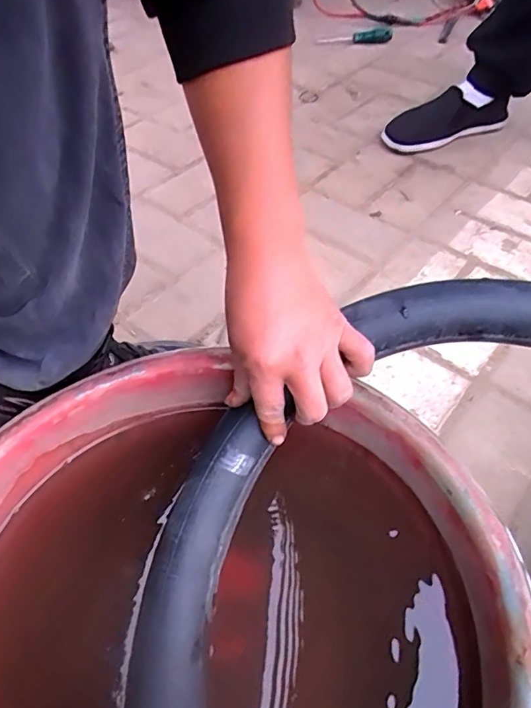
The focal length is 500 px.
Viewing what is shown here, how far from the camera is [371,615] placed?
41.1cm

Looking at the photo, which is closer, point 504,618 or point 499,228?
point 504,618

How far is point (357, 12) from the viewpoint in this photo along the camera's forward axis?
1093mm

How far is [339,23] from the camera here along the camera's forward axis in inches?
44.65

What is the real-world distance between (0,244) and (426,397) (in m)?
0.44

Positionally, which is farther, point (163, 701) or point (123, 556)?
point (123, 556)

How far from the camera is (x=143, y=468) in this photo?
440 mm

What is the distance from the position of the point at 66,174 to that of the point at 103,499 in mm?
271

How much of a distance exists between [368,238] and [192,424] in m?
0.43

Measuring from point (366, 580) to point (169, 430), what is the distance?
213 mm

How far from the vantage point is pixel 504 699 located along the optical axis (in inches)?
11.01

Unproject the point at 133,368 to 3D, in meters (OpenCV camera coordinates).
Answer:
(-0.112, 0.013, 0.420)

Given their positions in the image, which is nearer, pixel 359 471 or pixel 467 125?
pixel 359 471

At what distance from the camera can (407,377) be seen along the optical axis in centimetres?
56.2

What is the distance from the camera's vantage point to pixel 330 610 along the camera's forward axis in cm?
42.9

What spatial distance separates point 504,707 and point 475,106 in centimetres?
83.5

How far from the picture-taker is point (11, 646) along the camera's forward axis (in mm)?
362

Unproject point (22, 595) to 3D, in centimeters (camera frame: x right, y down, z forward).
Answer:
(-18.9, 18.7, 38.3)

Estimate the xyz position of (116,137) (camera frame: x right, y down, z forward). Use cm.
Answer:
(-8.7, -12.6, 29.3)

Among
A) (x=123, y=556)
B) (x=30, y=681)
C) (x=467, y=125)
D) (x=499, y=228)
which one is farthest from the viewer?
(x=467, y=125)

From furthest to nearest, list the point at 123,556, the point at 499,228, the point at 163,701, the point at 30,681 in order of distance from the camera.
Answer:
1. the point at 499,228
2. the point at 123,556
3. the point at 30,681
4. the point at 163,701

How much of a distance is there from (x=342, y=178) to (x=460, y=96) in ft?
0.72

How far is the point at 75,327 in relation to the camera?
1.283 feet
